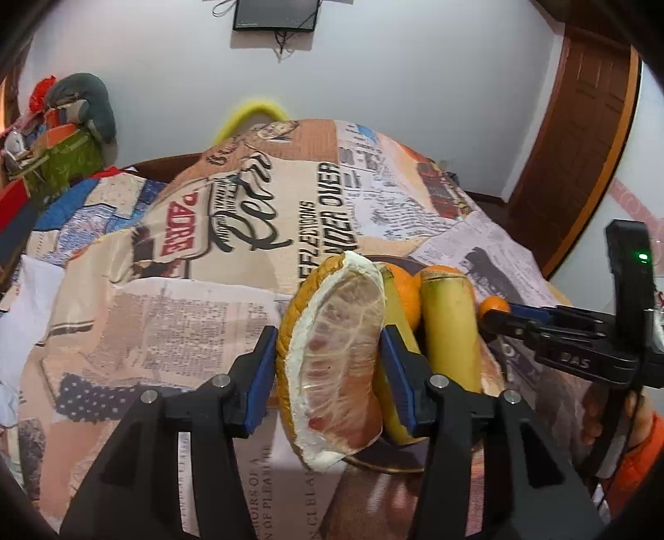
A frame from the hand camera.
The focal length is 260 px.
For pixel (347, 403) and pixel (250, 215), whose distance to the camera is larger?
pixel (250, 215)
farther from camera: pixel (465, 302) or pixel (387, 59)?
pixel (387, 59)
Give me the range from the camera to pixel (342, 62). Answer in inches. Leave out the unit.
41
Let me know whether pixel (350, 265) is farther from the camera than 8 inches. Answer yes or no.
No.
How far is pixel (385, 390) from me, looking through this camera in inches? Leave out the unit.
5
